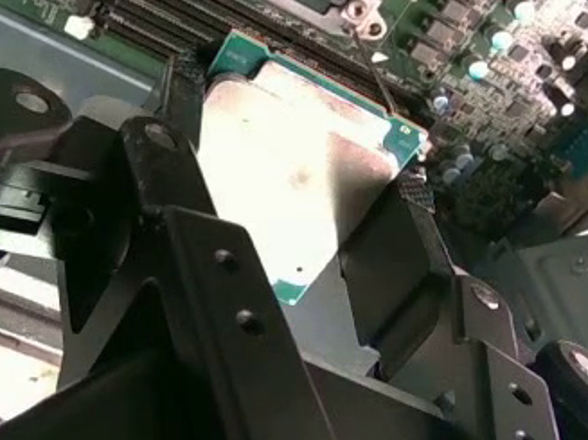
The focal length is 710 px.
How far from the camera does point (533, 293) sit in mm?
286

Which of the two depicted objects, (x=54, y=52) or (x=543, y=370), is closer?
(x=543, y=370)

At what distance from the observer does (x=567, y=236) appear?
1.028 feet

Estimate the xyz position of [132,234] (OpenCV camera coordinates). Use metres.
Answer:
(-0.023, 0.002, 0.100)

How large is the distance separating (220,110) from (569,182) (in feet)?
0.758

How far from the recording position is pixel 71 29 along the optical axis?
0.864ft

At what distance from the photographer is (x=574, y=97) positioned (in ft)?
1.018

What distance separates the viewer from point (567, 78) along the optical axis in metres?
0.309

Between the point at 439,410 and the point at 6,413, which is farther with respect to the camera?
the point at 6,413

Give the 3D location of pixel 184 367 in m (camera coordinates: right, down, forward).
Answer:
(-0.012, 0.016, 0.077)

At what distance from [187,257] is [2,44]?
0.697 feet

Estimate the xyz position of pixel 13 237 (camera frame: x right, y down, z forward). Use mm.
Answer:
(-43, 3, 106)

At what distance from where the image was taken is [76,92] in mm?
263

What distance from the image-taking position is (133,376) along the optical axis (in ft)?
0.249

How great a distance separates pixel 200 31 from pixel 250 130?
0.508ft

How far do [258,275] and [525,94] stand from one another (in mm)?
255

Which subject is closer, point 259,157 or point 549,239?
point 259,157

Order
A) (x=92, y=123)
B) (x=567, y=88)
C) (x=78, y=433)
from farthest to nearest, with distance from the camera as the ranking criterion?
(x=567, y=88), (x=92, y=123), (x=78, y=433)

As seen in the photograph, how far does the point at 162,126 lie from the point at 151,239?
0.104 feet

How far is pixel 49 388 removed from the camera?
424 mm

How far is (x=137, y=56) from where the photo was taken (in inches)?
11.40

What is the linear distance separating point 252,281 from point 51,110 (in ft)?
0.139

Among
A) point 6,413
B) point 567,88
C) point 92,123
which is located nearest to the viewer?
point 92,123
